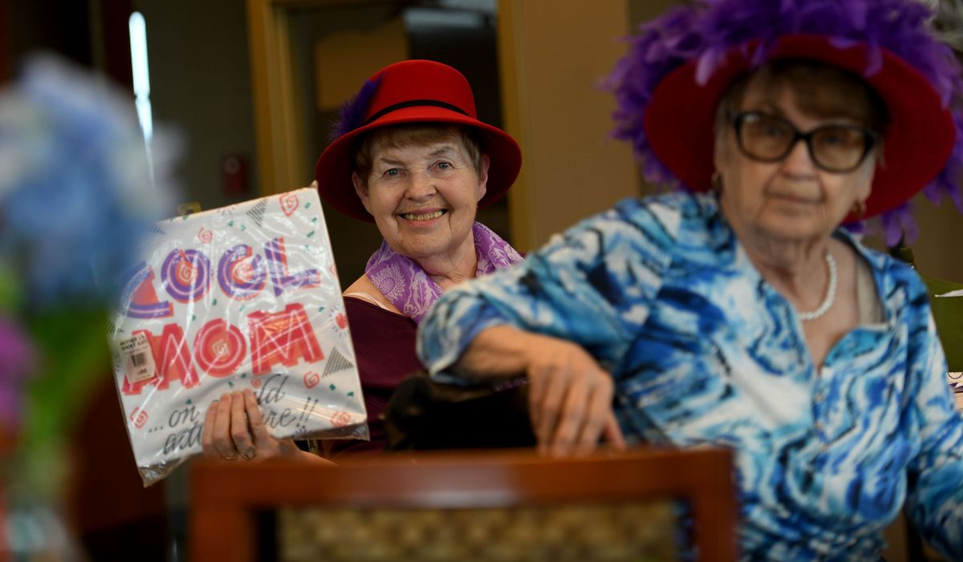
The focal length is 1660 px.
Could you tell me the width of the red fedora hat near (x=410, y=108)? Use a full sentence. Side to side, the width of the red fedora hat near (x=410, y=108) is about 0.8 feet.
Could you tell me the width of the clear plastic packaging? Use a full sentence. Side to side, the width of the clear plastic packaging is about 1.1 feet.
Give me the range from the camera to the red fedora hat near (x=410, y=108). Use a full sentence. The red fedora hat near (x=410, y=108) lies at roughly 7.4 feet from the camera.
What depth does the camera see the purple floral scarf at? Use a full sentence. The distance from the camera to the purple floral scarf is 7.4 feet.
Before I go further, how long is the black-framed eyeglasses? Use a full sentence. The span of the black-framed eyeglasses along its longest direction is 0.4 feet.
